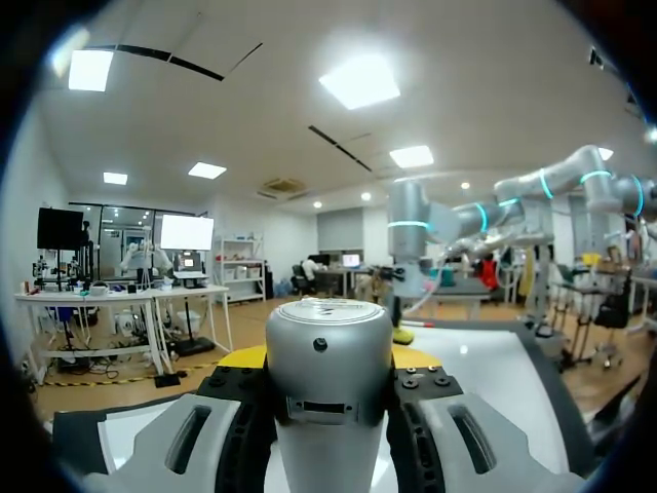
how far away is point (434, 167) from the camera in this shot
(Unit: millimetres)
3410
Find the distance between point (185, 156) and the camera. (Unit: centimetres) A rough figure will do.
262
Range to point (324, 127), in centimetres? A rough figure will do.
242
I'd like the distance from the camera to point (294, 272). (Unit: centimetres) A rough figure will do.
557
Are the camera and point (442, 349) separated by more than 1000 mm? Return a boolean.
False
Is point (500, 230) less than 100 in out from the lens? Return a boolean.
True
